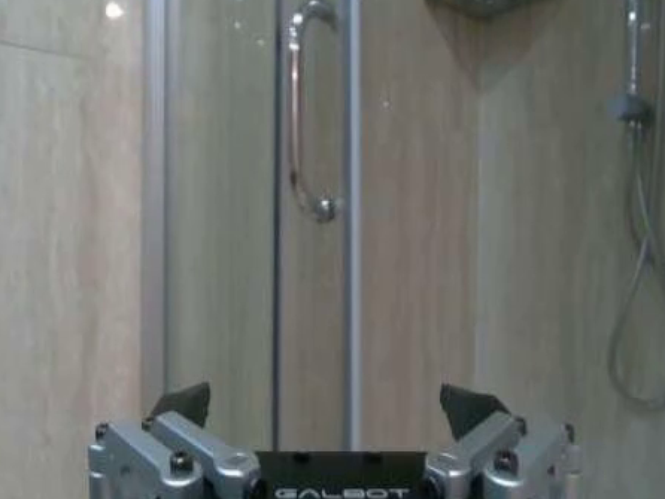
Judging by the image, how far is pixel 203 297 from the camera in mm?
735

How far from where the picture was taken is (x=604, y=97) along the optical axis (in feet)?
3.29

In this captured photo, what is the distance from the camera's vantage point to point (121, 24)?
72.2 centimetres

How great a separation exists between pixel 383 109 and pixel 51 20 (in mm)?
629

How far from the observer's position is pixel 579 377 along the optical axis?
42.16 inches

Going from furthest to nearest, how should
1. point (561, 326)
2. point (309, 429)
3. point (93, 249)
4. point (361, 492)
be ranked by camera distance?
1. point (561, 326)
2. point (309, 429)
3. point (93, 249)
4. point (361, 492)

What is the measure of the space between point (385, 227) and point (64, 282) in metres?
0.62

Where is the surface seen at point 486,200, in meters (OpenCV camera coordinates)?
(0.375, -0.091, 1.213)

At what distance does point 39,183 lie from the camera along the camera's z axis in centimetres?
66.5

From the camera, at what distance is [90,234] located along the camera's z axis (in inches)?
27.75

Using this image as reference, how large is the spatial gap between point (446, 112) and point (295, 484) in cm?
108.0

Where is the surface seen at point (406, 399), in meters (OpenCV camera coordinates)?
(0.160, 0.249, 1.086)

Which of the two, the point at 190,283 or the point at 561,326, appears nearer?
the point at 190,283

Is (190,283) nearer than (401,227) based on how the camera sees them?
Yes

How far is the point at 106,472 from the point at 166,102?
0.67m

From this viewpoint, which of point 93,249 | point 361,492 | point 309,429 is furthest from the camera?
point 309,429

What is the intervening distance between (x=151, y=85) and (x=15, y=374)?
376mm

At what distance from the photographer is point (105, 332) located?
719 millimetres

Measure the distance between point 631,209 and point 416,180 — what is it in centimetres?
41.5

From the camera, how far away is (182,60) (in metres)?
0.73

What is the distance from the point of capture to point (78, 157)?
2.273 ft

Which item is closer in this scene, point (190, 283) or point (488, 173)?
point (190, 283)

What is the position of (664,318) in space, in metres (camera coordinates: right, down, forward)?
(0.620, 0.096, 0.948)
